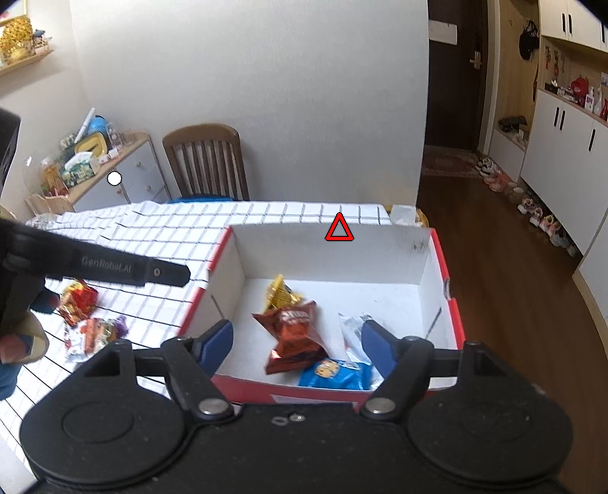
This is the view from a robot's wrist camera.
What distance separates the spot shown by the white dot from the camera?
Its depth is about 97.4cm.
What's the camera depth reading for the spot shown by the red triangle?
Somewhere near 36.2cm.
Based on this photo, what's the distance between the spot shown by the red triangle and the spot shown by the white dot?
Estimated: 106.8cm.
